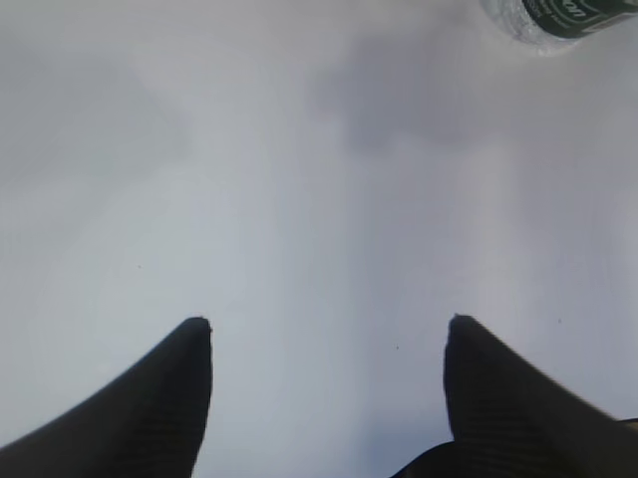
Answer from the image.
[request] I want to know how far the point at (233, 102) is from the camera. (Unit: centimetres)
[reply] 26.0 cm
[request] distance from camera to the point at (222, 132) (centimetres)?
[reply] 26.1 cm
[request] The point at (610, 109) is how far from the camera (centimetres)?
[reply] 28.4 cm
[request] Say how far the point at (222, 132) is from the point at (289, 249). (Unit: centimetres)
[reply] 7.3 cm
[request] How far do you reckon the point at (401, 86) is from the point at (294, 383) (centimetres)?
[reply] 17.8 cm
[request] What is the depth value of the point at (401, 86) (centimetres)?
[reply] 26.9 cm
